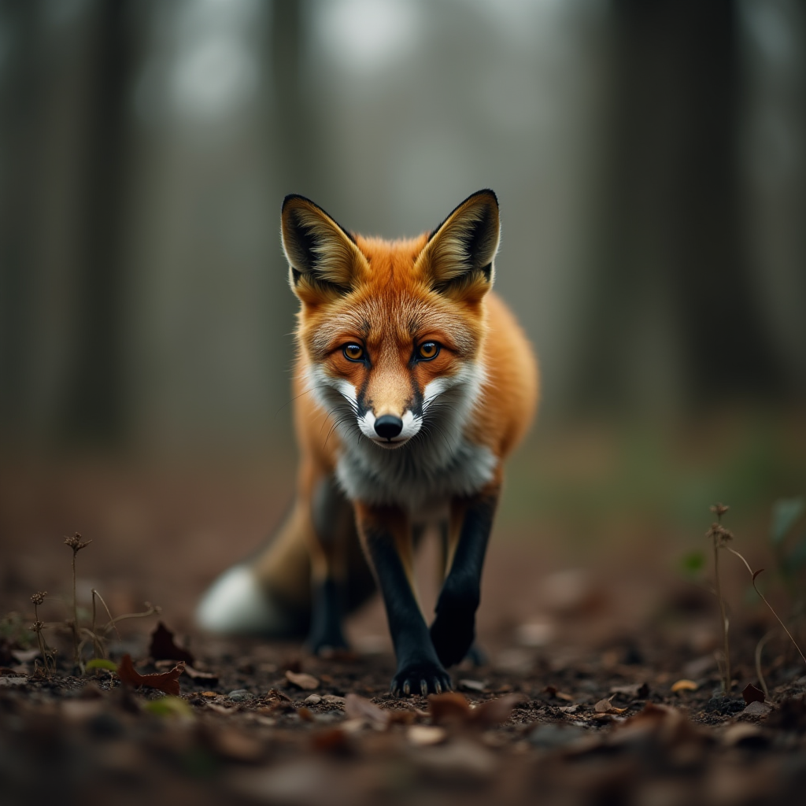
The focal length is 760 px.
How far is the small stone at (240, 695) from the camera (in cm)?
267.8
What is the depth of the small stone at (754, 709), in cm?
243.6
